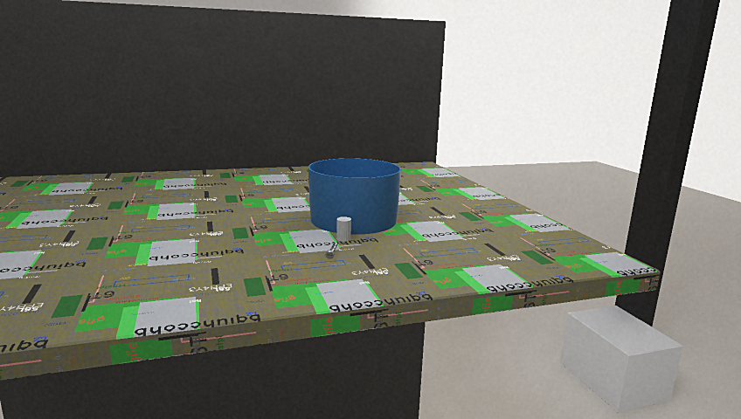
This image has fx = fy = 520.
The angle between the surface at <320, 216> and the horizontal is 86 degrees.
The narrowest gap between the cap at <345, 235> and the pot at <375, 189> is 0.4 inches.
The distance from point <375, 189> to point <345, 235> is 3.2 inches.
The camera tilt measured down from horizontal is 17 degrees.
